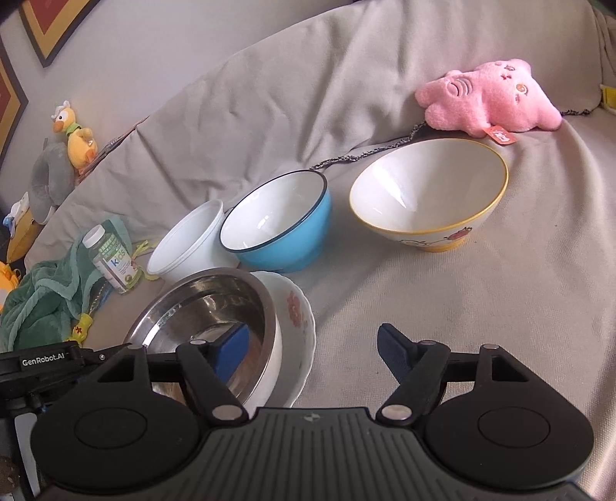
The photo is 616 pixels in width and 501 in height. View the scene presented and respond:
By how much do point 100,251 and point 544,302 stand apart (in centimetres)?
70.1

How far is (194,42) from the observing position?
563 mm

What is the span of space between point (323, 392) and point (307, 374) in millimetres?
23

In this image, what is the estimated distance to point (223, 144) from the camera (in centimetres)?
52.3

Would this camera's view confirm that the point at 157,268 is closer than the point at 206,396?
No

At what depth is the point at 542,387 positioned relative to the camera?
0.180ft

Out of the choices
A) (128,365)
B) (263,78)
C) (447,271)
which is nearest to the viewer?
(128,365)

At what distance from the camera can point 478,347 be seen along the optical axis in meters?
0.179

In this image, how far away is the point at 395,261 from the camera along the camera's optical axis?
27.4cm

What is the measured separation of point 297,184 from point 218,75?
30.8cm

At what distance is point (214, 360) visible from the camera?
0.093 m

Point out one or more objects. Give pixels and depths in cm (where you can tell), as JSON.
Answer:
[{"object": "flowered plate", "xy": [297, 308], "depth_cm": 24.7}, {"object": "yellow-rimmed bowl", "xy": [427, 197], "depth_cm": 29.2}, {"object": "white tub", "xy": [189, 243]}, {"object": "steel bowl", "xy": [208, 305], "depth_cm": 26.5}, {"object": "blue bowl", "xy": [281, 227]}]

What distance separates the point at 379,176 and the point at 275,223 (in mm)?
147

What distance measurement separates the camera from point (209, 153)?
537 mm

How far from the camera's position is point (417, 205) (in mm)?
297

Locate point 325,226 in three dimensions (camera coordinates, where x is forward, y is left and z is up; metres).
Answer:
(0.299, -0.013, 0.035)

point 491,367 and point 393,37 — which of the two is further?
point 393,37

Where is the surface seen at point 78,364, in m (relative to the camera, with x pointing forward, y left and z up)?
(0.137, 0.159, -0.071)
